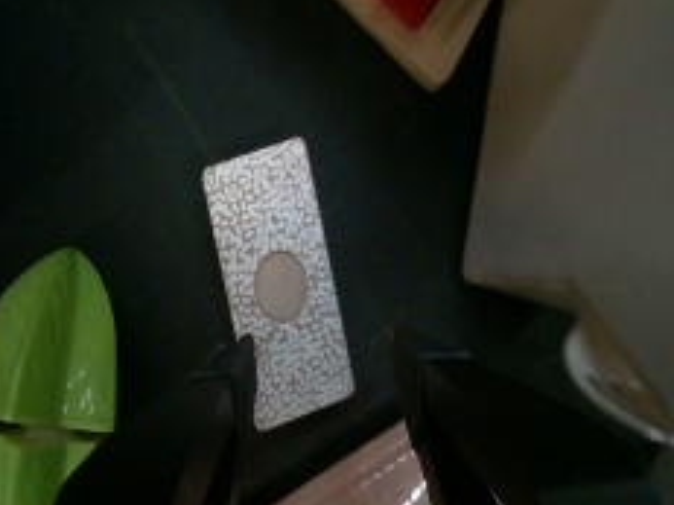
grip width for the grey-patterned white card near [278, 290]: 0.034 m.
